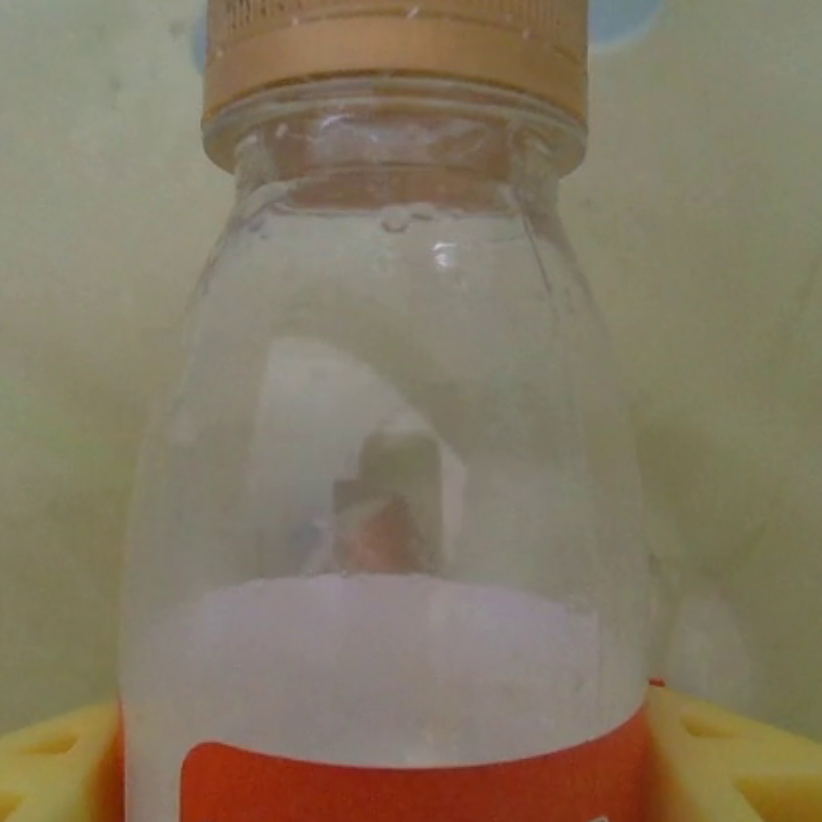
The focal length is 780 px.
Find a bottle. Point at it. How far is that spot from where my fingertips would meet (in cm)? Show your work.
Where the fingertips would meet: at (374, 737), depth: about 9.3 cm
Bottle: at (384, 630), depth: about 6.0 cm
Ahead = object depth - fingertip depth = 6.0 - 9.3 = -3.3 cm
Right of the fingertips: about 0.0 cm
Down from the fingertips: about -2.1 cm
Distance = sqrt(ahead^2 + right^2 + down^2) = sqrt((-3.3)^2 + 0.0^2 + (-2.1)^2) = 3.9 cm
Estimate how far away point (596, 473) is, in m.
0.07
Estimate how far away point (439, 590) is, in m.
0.06
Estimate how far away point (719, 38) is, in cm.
13.9
